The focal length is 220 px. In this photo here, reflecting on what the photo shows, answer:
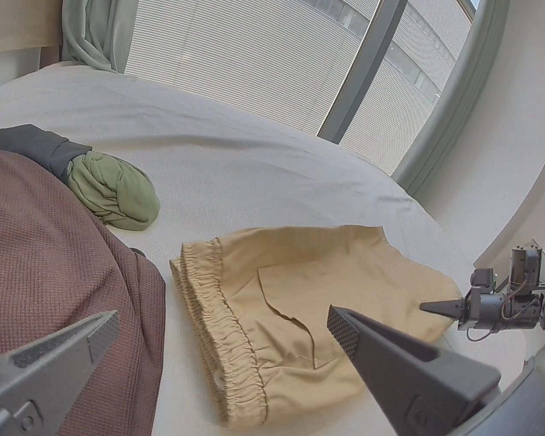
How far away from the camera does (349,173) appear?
2.924ft

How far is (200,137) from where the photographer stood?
468mm

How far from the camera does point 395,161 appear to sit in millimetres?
1719

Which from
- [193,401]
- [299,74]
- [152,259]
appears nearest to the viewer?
[193,401]

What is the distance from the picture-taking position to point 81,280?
0.12 meters

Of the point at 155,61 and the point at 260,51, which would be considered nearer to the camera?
the point at 155,61

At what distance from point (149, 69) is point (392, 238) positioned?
124.2 centimetres

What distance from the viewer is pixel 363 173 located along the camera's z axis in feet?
3.47

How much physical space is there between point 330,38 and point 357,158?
74.1 centimetres

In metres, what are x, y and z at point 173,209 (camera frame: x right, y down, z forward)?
(-0.132, -0.010, 0.280)

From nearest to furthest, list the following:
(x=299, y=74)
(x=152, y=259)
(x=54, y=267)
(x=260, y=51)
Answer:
(x=54, y=267), (x=152, y=259), (x=260, y=51), (x=299, y=74)

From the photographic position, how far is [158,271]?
199 mm

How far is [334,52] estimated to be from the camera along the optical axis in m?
1.16

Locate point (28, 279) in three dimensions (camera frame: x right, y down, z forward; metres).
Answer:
(-0.162, 0.048, 0.092)

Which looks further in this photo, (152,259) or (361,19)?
(361,19)

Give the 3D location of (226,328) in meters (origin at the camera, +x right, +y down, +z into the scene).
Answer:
(-0.033, 0.087, 0.164)

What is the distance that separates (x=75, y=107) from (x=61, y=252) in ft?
1.47

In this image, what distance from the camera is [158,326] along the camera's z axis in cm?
16.1

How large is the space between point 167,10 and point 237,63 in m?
0.45

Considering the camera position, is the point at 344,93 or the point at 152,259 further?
the point at 344,93

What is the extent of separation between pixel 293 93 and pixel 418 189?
1.38 m

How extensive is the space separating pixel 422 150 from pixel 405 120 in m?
0.26

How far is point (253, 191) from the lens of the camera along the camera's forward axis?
41.6 centimetres
